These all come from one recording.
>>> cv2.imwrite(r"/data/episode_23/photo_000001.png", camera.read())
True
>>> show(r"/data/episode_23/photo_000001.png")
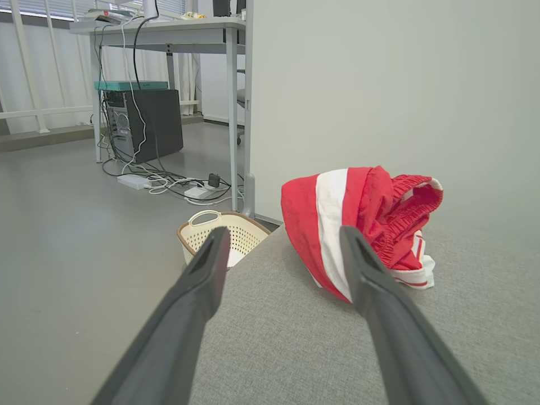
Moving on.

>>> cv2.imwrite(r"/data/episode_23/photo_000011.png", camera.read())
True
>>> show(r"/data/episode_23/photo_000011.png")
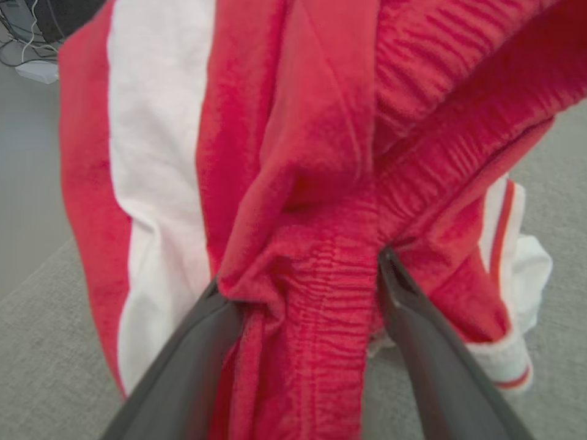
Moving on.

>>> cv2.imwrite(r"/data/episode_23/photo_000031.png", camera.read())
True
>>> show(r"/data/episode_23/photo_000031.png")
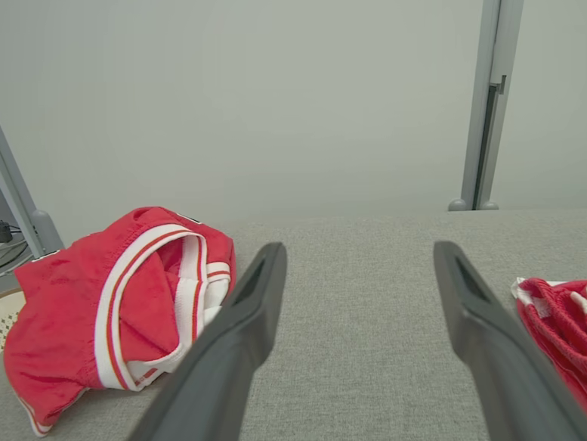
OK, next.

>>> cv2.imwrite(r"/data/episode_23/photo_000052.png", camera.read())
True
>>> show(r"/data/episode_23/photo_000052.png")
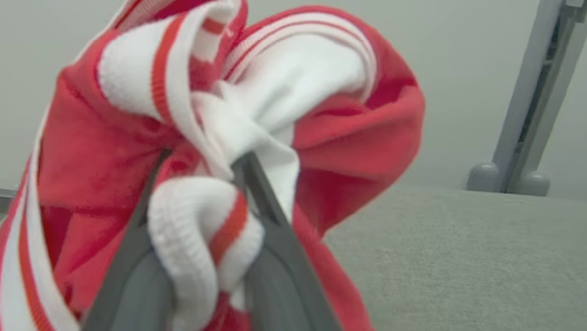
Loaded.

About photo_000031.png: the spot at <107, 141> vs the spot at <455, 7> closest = spot at <455, 7>
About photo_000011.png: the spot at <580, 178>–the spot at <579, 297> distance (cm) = 10.7
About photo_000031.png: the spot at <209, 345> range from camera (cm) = 7.1
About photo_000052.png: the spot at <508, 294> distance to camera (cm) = 32.3
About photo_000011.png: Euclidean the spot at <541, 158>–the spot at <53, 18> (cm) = 195.6
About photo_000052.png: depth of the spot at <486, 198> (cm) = 44.6
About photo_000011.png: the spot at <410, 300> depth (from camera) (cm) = 7.6
